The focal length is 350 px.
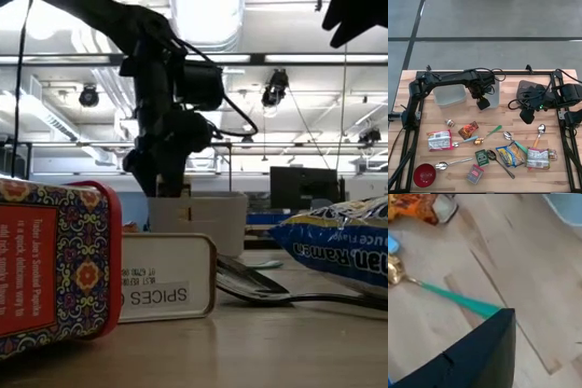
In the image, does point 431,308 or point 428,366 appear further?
point 431,308

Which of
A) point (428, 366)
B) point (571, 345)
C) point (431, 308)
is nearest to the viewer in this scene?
point (428, 366)

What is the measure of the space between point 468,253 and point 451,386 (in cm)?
35.4

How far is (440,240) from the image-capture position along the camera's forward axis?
42.5cm

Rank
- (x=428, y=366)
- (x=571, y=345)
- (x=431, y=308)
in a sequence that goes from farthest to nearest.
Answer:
(x=431, y=308) → (x=571, y=345) → (x=428, y=366)

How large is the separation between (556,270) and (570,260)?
0.066ft

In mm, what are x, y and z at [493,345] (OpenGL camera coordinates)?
(2, -12, -80)

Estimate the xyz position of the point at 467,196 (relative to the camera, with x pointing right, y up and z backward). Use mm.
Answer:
(-21, 117, -433)

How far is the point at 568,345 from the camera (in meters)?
0.359

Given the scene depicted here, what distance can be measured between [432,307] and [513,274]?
98mm

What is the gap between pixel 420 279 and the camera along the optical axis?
16.47 inches

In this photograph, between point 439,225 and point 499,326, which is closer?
point 499,326

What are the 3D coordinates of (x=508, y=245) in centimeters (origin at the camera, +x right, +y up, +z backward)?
(2.9, 5.3, -40.3)

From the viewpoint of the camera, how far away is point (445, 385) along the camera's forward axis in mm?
65

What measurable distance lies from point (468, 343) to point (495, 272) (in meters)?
0.319

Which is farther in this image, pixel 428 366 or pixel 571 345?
pixel 571 345

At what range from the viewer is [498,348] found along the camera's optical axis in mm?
82

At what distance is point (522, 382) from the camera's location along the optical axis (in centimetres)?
36.2

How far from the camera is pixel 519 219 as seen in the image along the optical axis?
0.408 metres

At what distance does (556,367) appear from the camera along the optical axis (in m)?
0.357

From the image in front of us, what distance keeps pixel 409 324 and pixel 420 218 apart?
0.120 metres

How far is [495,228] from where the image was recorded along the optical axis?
41.3cm
